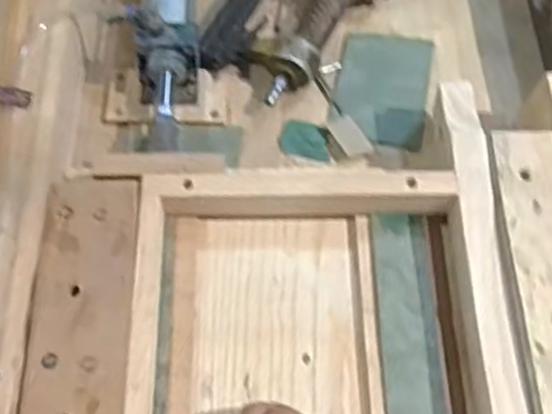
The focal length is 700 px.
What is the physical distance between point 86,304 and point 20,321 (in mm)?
52

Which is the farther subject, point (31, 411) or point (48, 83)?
point (48, 83)

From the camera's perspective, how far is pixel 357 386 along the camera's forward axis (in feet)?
1.95

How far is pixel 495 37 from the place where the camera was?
0.78 metres

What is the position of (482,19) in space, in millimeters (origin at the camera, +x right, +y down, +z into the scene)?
(228, -209, 787)

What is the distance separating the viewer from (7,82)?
60.4cm

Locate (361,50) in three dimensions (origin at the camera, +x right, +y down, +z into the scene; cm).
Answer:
(9.1, -17.0, 75.8)

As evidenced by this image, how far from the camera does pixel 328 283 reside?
24.85 inches

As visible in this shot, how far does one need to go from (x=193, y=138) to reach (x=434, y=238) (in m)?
0.25

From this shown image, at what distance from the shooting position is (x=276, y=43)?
71.4 cm

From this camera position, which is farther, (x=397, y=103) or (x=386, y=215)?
(x=397, y=103)

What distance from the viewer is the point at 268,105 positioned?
0.71 metres

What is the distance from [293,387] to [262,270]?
103 millimetres

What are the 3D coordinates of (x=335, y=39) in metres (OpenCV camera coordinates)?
(0.063, -0.184, 0.758)

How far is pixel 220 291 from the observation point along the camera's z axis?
2.032 ft

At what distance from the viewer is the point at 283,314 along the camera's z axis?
618 millimetres

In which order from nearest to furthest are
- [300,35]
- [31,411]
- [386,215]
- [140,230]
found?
[31,411], [140,230], [386,215], [300,35]

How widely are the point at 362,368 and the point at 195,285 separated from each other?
0.16m

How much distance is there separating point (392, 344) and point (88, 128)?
0.36 metres

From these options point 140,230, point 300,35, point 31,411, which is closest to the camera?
point 31,411

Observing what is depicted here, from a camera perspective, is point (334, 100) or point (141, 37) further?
point (334, 100)

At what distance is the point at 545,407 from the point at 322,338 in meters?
0.17

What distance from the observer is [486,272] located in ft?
1.92
